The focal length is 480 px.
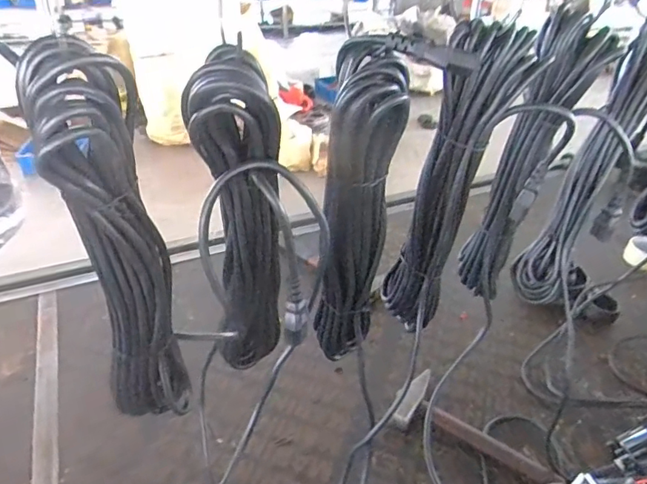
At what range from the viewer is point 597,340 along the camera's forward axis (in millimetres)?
1000

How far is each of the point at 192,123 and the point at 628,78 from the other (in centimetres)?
47.4

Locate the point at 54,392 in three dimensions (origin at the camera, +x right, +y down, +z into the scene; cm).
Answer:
(-48.3, 27.0, 86.3)

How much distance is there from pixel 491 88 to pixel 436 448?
1.950 feet

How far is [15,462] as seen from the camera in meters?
0.753

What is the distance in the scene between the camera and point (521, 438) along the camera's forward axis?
809mm

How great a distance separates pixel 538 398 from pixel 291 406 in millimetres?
450

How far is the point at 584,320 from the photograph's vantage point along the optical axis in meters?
1.020

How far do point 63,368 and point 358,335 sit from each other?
653mm

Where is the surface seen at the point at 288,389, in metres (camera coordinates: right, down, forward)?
(-0.065, 0.270, 0.881)

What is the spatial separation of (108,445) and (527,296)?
698mm

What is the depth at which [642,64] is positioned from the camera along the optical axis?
1.682 feet

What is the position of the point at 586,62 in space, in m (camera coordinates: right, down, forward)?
(0.244, -0.167, 0.447)

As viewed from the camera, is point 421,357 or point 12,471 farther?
point 421,357

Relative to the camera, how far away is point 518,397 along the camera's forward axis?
877 millimetres

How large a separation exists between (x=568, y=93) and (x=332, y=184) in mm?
250

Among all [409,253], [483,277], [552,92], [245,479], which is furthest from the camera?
[245,479]

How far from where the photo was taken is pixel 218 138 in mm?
357

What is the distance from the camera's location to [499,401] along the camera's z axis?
869 millimetres

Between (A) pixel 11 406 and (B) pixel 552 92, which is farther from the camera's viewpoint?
(A) pixel 11 406

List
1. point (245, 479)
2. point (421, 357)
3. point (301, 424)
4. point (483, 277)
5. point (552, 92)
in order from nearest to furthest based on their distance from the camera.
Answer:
point (552, 92) → point (483, 277) → point (245, 479) → point (301, 424) → point (421, 357)

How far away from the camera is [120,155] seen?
0.338 meters

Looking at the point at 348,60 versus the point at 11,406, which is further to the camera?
the point at 11,406
